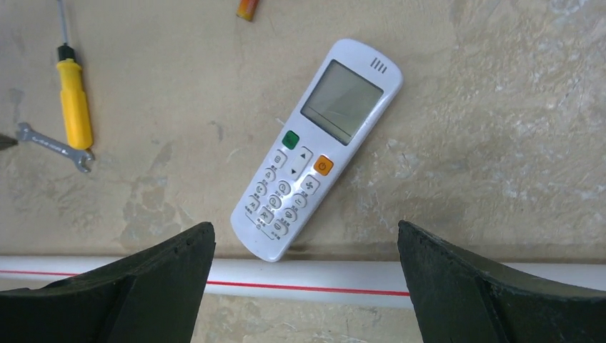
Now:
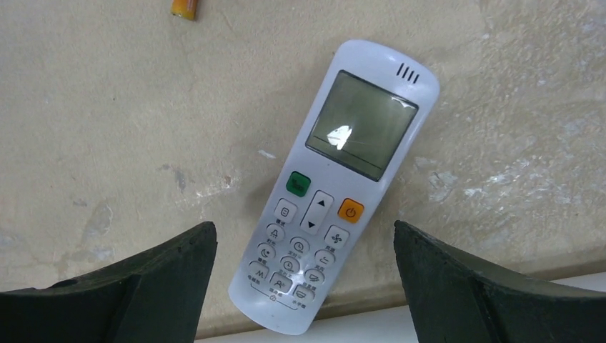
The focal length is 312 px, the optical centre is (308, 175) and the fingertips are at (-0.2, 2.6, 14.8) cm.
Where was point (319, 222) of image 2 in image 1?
[300, 171]
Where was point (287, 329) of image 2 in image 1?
[264, 255]
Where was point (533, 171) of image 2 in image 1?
[485, 164]
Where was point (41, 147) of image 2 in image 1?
[142, 99]
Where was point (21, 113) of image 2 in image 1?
[137, 75]
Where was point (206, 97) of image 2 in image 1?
[248, 75]
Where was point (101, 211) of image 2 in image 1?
[167, 149]
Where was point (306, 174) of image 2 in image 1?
[297, 133]
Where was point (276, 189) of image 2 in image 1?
[276, 142]
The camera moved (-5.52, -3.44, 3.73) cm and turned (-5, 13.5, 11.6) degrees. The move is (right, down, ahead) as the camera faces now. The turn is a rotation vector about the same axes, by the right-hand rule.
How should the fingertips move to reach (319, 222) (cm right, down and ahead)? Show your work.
Match in image 1: (300, 171)
Lens distortion: small
Corrected for the turn = (300, 171) rotated by (5, -13.5, -11.6) degrees = (221, 153)
Parallax in x = 221 − 319 = -98 px
Pixels from centre = 221 − 308 = -87 px
Depth = (focal length × move right − pixels from centre × move ahead) ÷ parallax = (312 × (-5.52) − (-87) × 3.73) ÷ (-98) = (-1722.24 − (-324.51)) ÷ (-98) = -1397.73 ÷ (-98) = 14.3 cm
Right of the camera = (x − centre x) × depth ÷ focal length = (319 − 308) × 14.3 ÷ 312 = 0.5 cm
Down from the camera = (y − centre y) × depth ÷ focal length = (222 − 175) × 14.3 ÷ 312 = 2.2 cm
Offset = (right, down, depth) − fingertips = (0.5, 2.2, 14.3) − (-0.2, 2.6, 14.8) = (0.7, -0.4, -0.5) cm
Between the fingers? yes
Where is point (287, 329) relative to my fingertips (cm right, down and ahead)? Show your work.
Match in image 1: (264, 255)
Lens distortion: small
Corrected for the turn = (264, 255) rotated by (5, -13.5, -11.6) degrees = (203, 245)
Parallax in x = 203 − 287 = -84 px
Pixels from centre = 203 − 308 = -105 px
Depth = (focal length × move right − pixels from centre × move ahead) ÷ parallax = (312 × (-5.52) − (-105) × 3.73) ÷ (-84) = (-1722.24 − (-391.65)) ÷ (-84) = -1330.59 ÷ (-84) = 15.8 cm
Right of the camera = (x − centre x) × depth ÷ focal length = (287 − 308) × 15.8 ÷ 312 = -1.1 cm
Down from the camera = (y − centre y) × depth ÷ focal length = (329 − 175) × 15.8 ÷ 312 = 7.8 cm
Offset = (right, down, depth) − fingertips = (-1.1, 7.8, 15.8) − (-0.2, 2.6, 14.8) = (-0.9, 5.2, 1.0) cm
Between the fingers? no
